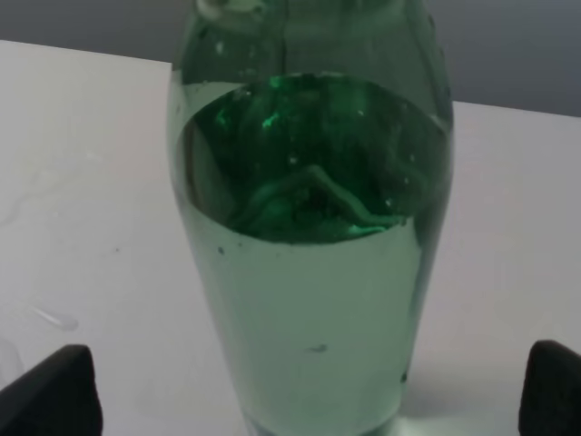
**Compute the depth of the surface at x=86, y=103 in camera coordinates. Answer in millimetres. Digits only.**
395

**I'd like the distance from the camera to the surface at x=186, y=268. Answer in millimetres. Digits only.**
297

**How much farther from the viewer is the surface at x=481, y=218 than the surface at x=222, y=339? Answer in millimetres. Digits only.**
44

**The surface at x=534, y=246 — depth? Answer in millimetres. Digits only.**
297

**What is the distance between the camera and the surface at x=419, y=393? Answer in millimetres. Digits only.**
245

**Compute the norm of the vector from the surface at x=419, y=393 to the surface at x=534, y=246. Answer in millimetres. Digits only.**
109

